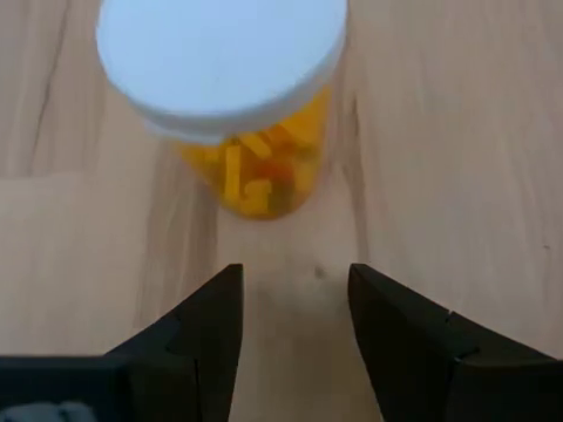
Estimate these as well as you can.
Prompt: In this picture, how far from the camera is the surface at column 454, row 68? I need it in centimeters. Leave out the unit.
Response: 13.7

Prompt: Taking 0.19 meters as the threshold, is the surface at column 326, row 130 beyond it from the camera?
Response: No

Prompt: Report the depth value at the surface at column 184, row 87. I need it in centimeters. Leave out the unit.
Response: 6.4

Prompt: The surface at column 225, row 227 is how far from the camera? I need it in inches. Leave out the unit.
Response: 4.9

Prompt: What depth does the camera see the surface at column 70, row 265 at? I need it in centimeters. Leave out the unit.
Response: 12.5

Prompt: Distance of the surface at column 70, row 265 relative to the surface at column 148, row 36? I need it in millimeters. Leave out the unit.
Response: 89

